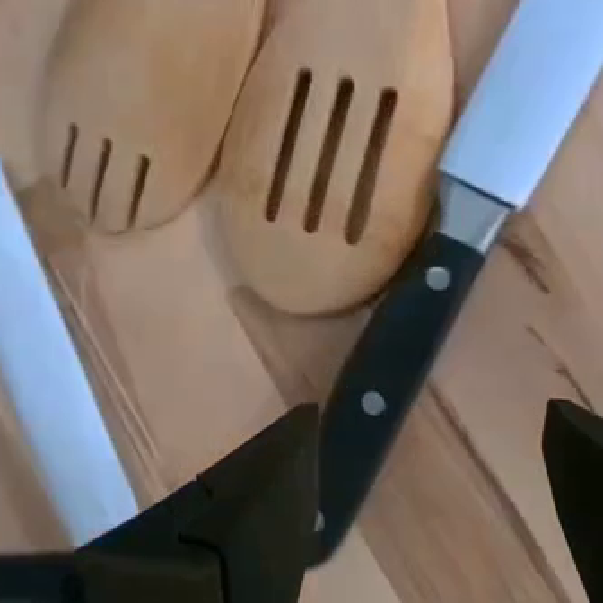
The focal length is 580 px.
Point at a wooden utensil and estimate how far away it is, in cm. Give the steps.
Location: (341, 119)
Edges: (231, 123), (433, 172)
Size in the image = √((433 − 231)² + (172 − 123)²) = 208 px
Actual size ≈ 6.0 cm
Distance from the camera = focal length × actual size ÷ size in the image = 580 × 6.0 ÷ 208 = 16.7 cm
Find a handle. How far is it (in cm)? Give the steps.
Location: (381, 379)
Edges: (338, 377), (406, 410)
Size in the image = √((406 − 338)² + (410 − 377)²) = 76 px
Actual size ≈ 2.0 cm
Distance from the camera = focal length × actual size ÷ size in the image = 580 × 2.0 ÷ 76 = 15.3 cm
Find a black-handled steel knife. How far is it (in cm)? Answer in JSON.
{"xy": [560, 36], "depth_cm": 14.8}
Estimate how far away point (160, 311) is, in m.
0.181
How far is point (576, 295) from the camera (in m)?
0.159
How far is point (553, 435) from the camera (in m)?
0.099
